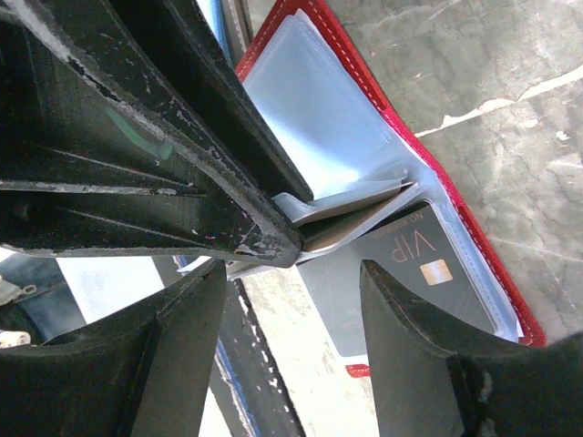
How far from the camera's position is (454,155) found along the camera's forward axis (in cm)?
13.4

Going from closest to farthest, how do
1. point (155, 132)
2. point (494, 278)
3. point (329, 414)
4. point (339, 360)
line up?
point (155, 132), point (494, 278), point (339, 360), point (329, 414)

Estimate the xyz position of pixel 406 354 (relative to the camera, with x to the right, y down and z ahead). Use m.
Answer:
(0.023, 0.027, 0.078)

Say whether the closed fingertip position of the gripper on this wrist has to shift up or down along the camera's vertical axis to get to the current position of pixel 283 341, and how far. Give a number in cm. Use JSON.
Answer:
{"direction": "down", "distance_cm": 6.2}

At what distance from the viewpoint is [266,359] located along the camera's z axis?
0.922 ft

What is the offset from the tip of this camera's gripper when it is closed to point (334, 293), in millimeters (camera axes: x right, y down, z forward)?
(21, 19, 46)

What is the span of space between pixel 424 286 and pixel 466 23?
0.301ft

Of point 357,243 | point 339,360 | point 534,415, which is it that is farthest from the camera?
point 339,360

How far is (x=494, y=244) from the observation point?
134 mm

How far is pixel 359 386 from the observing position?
216 mm

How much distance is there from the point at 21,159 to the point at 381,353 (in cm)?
10.2

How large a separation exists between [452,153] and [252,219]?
7.5 centimetres

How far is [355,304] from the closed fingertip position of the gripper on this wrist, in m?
0.054

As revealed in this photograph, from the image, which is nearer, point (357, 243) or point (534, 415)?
point (534, 415)

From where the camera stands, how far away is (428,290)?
0.491 feet

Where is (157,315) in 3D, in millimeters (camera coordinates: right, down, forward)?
(-30, 22, 90)

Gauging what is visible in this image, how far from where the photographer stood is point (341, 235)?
0.117m

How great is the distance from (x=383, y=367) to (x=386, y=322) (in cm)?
1.3

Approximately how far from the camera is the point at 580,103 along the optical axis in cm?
10.3

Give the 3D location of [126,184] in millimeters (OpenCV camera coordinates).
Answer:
(-41, -8, 99)

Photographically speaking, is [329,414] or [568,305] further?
[329,414]

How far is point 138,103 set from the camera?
0.080 meters

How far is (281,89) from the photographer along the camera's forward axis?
159 millimetres

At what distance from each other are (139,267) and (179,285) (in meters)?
0.305

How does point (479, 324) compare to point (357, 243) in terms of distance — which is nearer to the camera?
point (479, 324)

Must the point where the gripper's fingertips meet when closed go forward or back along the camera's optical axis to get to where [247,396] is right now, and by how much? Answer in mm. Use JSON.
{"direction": "forward", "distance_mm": 176}

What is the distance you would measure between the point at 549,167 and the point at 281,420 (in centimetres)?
26.2
